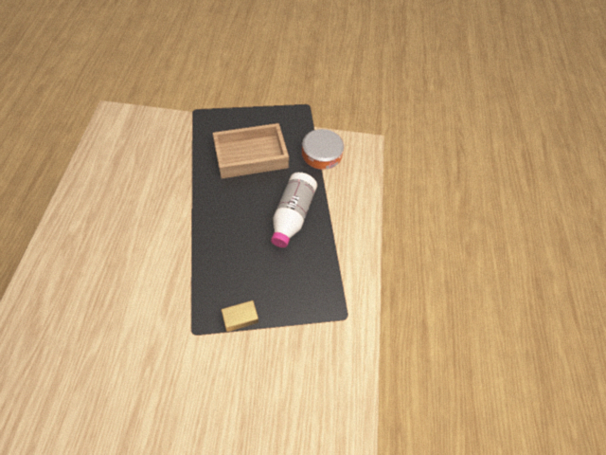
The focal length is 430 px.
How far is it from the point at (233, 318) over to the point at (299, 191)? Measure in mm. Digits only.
255
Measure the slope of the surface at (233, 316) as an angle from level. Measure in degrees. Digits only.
0
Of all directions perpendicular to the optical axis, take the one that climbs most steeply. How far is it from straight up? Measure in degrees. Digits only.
59
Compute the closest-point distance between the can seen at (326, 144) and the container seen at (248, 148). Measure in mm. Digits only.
35
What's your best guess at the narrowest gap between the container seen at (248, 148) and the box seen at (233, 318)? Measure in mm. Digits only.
273
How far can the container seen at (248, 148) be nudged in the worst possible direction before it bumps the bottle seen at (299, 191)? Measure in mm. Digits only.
46
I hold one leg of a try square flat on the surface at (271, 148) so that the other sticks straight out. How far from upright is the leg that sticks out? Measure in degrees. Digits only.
0
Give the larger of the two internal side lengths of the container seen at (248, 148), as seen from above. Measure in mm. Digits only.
121
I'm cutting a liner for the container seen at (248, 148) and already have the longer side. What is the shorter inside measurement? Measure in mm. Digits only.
77
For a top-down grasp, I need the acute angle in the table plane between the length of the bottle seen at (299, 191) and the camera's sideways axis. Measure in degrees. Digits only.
72
